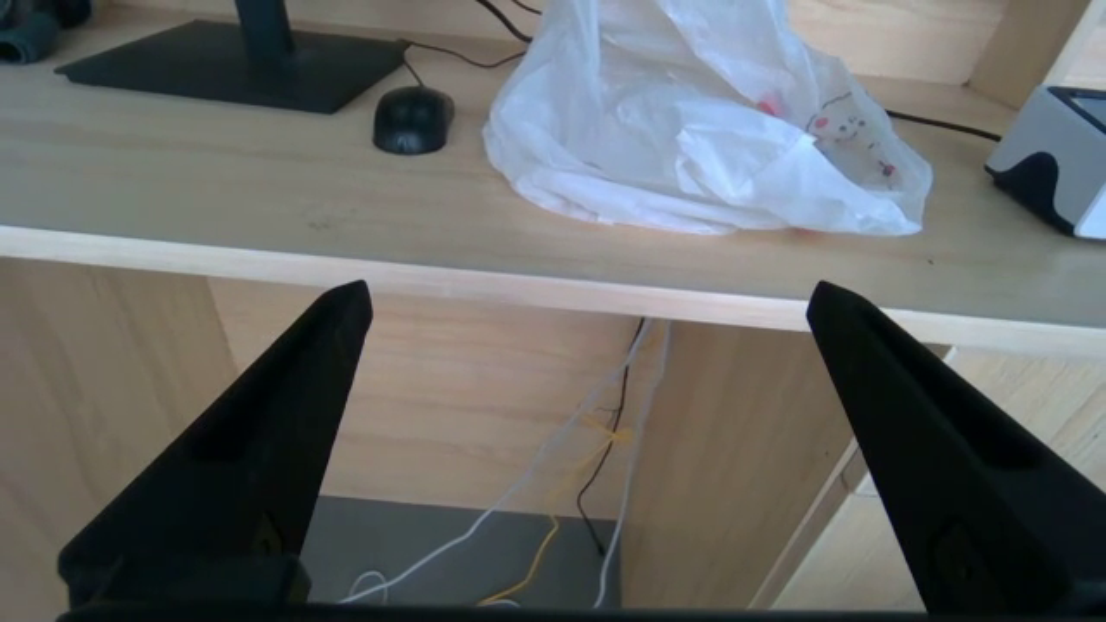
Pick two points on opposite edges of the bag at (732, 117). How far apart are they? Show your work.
True span ~ 26.4 cm
Edge pixels: (488, 117), (889, 117)
Span in pixels = 889 - 488 = 401 px
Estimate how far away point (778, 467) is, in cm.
44.5
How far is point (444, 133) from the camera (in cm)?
38.6
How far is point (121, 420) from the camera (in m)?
0.708
